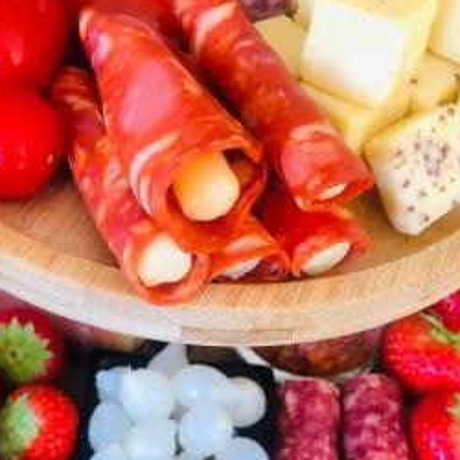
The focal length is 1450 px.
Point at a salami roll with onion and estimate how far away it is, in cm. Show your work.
Location: (172, 135)
Opposite edges: (91, 8), (232, 238)
Size in pixels = √((232 - 91)² + (238 - 8)²) = 270 px
True size ≈ 7.8 cm
Depth = focal length × true size / size in pixels = 1450 × 7.8 / 270 = 41.9 cm
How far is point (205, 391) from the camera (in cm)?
53.1
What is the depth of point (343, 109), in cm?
45.8
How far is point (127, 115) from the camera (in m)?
0.43
